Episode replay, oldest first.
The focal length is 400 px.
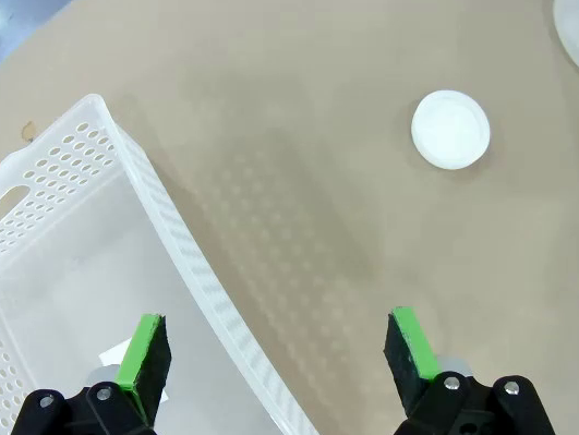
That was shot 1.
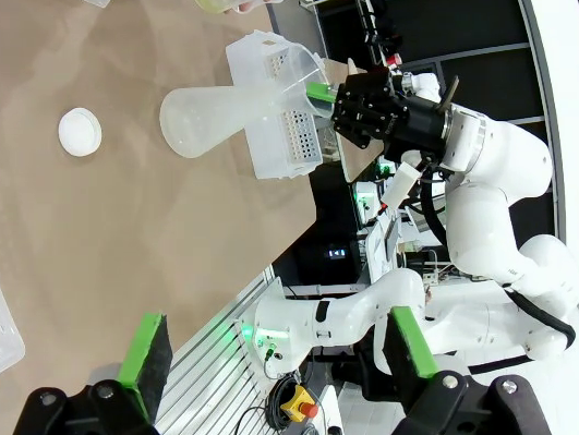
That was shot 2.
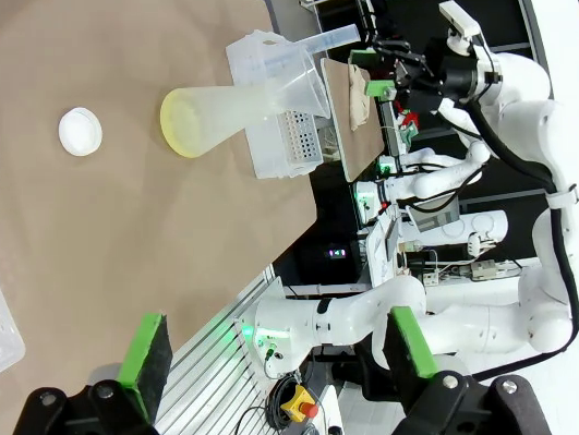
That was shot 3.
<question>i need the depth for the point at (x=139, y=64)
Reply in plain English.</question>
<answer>Estimated at 487 mm.</answer>
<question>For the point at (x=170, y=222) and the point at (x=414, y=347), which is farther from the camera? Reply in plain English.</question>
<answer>Probably the point at (x=170, y=222).</answer>
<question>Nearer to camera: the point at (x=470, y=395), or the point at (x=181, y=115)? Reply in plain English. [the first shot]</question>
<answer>The point at (x=470, y=395), by the look of it.</answer>
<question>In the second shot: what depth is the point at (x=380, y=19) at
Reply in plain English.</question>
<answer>4050 mm from the camera.</answer>
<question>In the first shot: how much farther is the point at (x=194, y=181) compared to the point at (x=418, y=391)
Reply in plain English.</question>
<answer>Depth difference is 159 mm.</answer>
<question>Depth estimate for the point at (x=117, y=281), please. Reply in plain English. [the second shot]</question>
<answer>About 421 mm from the camera.</answer>
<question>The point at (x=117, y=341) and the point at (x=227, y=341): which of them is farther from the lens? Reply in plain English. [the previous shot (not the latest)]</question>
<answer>The point at (x=227, y=341), it's more distant.</answer>
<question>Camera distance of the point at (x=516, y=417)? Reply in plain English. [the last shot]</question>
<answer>The point at (x=516, y=417) sits about 87 mm away.</answer>
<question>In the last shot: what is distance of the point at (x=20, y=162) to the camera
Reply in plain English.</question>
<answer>I'd estimate 318 mm.</answer>
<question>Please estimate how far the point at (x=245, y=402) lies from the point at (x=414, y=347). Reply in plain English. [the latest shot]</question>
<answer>roughly 840 mm</answer>
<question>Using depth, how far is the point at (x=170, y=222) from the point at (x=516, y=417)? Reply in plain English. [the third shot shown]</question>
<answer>Roughly 491 mm in a straight line.</answer>
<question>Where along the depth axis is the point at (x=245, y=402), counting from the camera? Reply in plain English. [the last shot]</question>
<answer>I'd estimate 856 mm.</answer>
